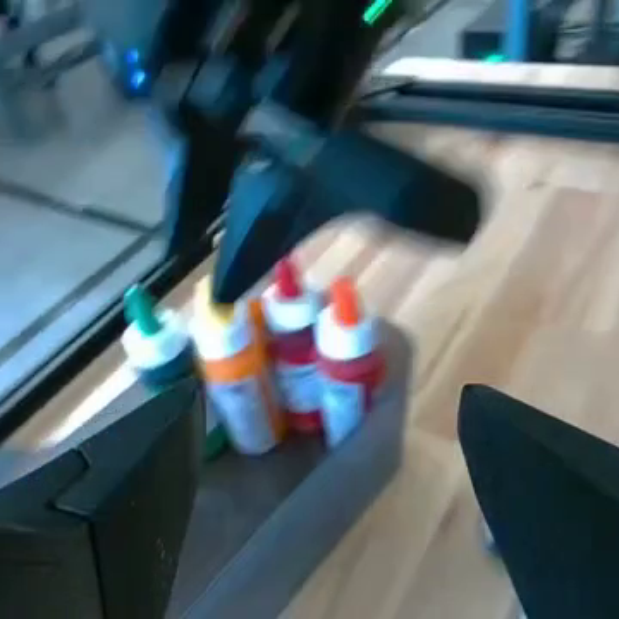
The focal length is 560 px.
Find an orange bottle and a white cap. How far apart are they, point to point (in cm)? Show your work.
Orange bottle: pixel (226, 332), depth: about 26.5 cm
White cap: pixel (153, 349), depth: about 27.6 cm
Difference across the image: about 3.8 cm
Depth difference = 27.6 - 26.5 = 1.1 cm
Distance = sqrt(difference across the image^2 + depth difference^2) = sqrt(3.8^2 + 1.1^2) = 4.0 cm
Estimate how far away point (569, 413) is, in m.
0.319
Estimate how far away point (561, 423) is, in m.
0.086
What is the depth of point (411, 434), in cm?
32.9
